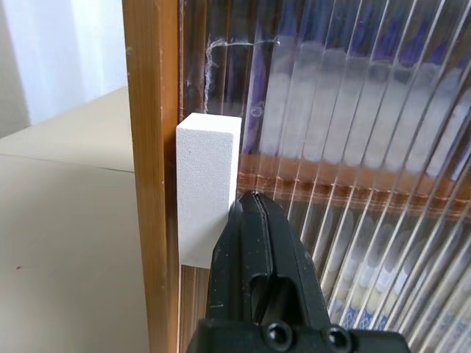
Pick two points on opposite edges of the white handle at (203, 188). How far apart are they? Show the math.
True span ≈ 5.4 cm
Opposite edges: (197, 266), (209, 115)
Span in the image = √((209 - 197)² + (266 - 115)²) = 151 px
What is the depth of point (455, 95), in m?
0.090
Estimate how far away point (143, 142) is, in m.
0.091
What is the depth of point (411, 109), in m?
0.096
